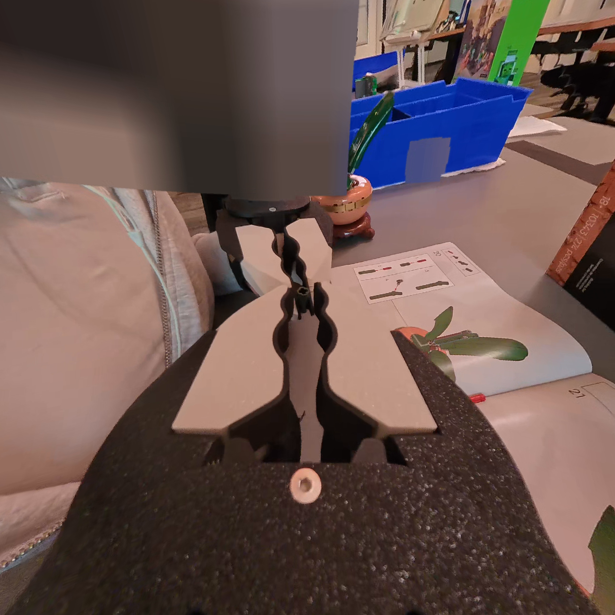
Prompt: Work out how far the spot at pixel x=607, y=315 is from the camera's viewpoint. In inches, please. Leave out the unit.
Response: 8.7

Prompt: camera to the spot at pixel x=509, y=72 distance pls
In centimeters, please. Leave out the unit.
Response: 66.1

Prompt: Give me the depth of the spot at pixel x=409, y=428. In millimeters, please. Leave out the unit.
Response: 64

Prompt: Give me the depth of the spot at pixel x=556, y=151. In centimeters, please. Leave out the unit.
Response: 47.4

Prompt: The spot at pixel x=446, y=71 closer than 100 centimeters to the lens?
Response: No.

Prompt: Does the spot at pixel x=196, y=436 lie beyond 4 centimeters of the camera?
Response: Yes.

